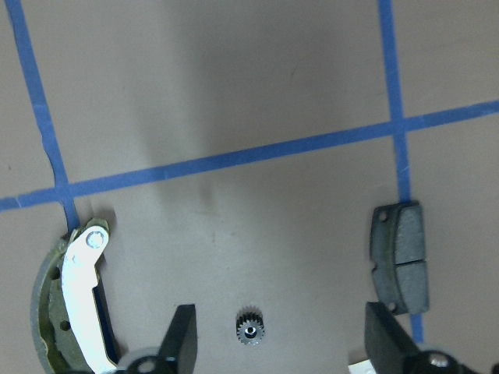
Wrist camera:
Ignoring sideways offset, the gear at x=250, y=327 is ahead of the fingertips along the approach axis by 107 mm.
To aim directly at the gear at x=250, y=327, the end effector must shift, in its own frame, down.
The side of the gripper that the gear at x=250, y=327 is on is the left.
